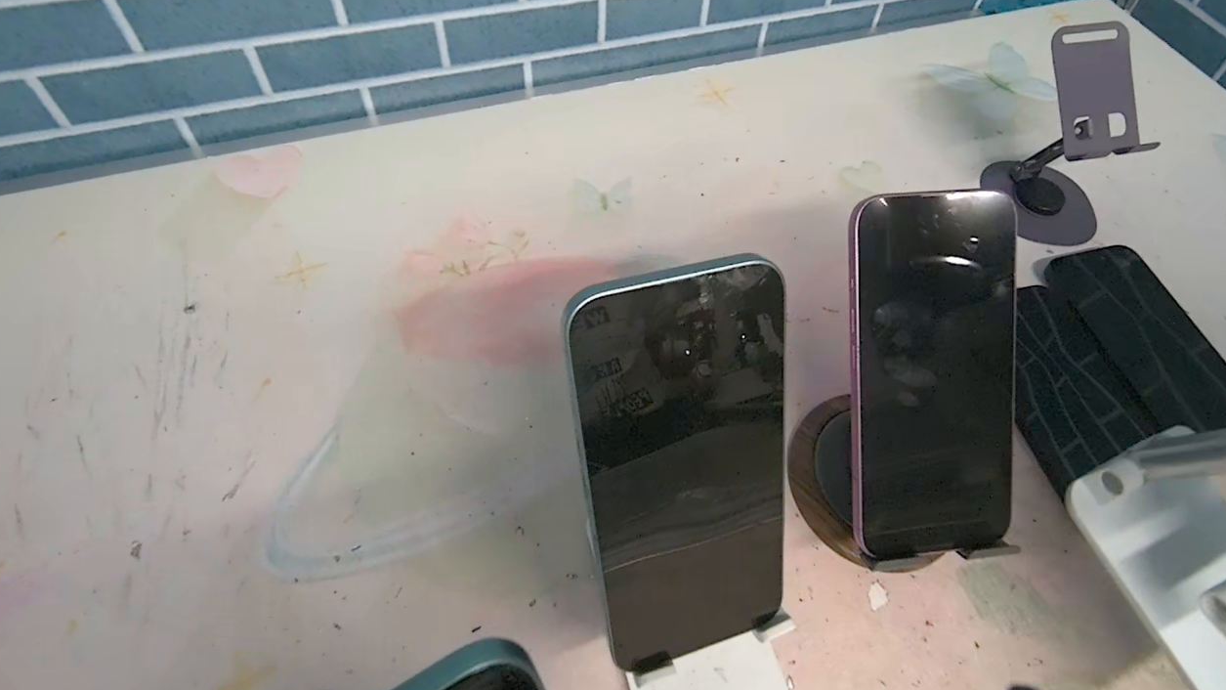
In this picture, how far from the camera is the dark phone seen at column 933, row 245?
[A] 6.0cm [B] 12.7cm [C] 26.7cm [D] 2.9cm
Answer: C
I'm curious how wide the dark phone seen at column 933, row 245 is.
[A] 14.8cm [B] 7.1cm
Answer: B
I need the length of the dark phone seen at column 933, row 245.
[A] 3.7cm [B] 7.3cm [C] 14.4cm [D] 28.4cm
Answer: C
